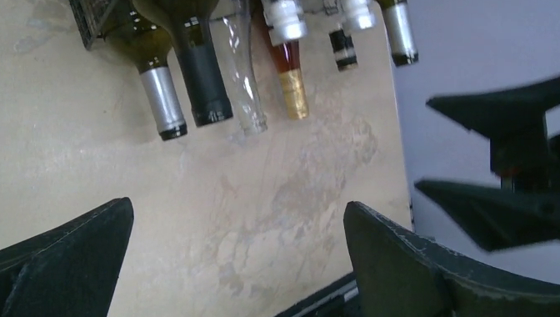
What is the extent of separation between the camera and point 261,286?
48.3cm

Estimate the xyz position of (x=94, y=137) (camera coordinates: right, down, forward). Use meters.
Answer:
(-0.188, -0.021, 0.351)

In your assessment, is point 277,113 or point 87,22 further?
point 277,113

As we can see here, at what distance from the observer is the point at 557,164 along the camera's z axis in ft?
0.969

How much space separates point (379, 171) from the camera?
2.117 feet

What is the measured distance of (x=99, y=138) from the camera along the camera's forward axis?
35.4cm

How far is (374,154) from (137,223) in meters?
0.415

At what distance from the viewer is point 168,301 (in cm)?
40.2

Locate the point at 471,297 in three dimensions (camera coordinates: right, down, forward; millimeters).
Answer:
(34, 24, 66)

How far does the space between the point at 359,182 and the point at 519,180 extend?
30.0 centimetres

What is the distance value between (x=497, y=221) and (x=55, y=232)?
0.288 meters

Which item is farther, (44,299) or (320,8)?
(320,8)

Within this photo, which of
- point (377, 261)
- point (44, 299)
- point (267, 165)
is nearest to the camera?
point (44, 299)

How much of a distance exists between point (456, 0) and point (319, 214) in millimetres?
428

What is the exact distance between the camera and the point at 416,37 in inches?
26.67

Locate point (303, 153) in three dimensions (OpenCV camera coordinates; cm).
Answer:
(3.4, -0.8, 53.2)

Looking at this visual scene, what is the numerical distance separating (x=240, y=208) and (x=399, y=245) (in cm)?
37.6

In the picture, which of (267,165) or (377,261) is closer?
(377,261)

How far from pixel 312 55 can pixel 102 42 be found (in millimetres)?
301

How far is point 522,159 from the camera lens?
0.319 meters

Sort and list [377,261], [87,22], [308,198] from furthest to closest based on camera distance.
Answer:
[308,198], [87,22], [377,261]

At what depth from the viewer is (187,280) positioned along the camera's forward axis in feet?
1.362

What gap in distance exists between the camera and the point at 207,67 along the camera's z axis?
256 millimetres
